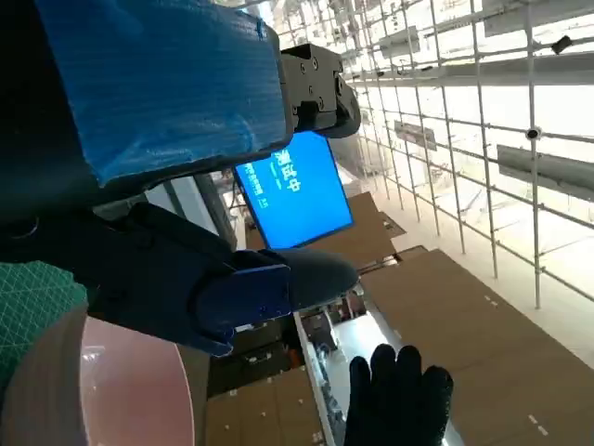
Prompt: The surface at (390,243) vs the surface at (344,378): how much deeper into the scene is the first, in m?
Response: approx. 1.72 metres

Prompt: Check which of the surface at (280,161) and the surface at (506,248) is farther from the camera.
Response: the surface at (506,248)

Prompt: From the camera, how far is the surface at (478,245), in m?
Response: approx. 4.07 metres

Prompt: camera to the surface at (508,226) distance pls
Report lengths in m.
Response: approx. 3.58 metres

Prompt: Along the viewing direction, how far away is the surface at (286,397), in m?
Response: approx. 2.36 metres

